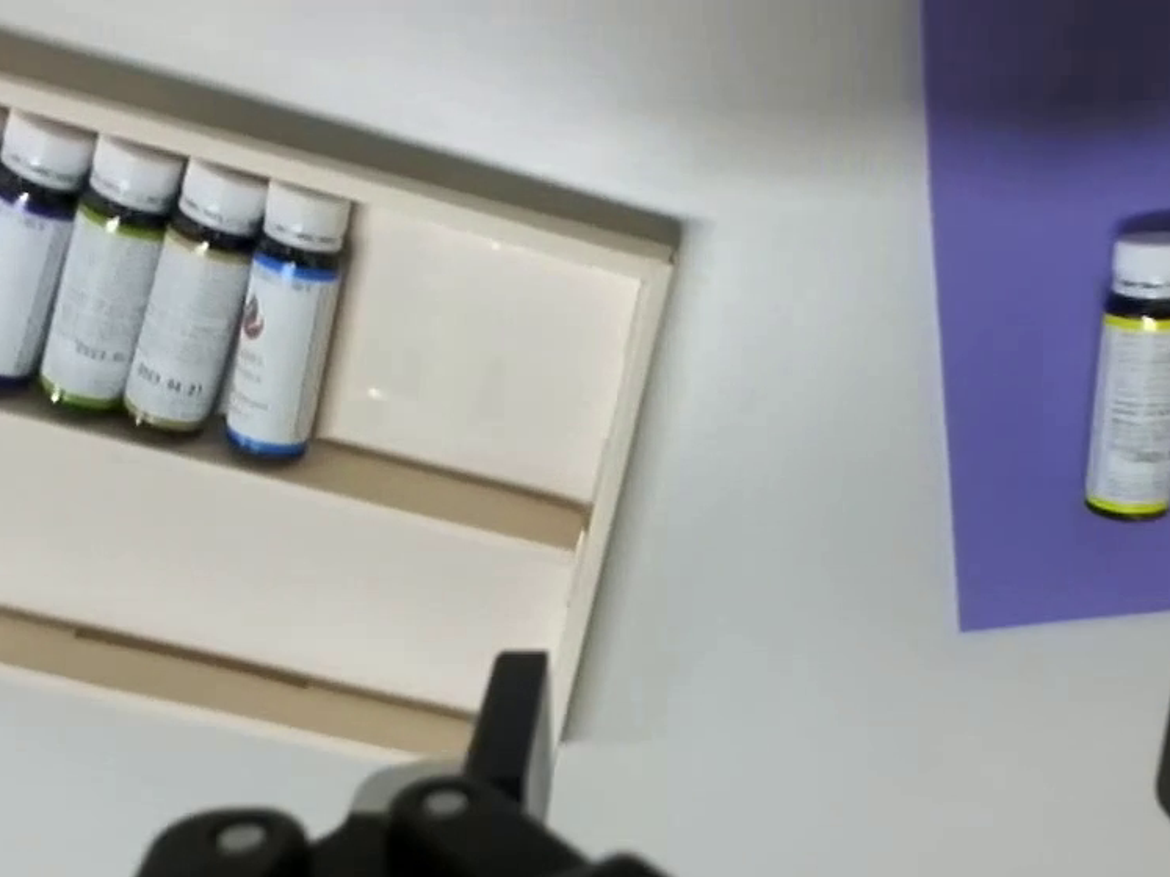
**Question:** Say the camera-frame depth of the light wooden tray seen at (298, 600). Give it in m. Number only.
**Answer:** 0.382

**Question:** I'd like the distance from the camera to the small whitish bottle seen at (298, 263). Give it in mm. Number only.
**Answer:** 314

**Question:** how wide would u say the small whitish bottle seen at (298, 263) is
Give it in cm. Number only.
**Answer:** 2.4

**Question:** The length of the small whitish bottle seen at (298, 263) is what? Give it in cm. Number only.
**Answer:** 7.7

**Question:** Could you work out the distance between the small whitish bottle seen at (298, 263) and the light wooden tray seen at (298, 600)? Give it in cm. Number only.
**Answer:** 11.8

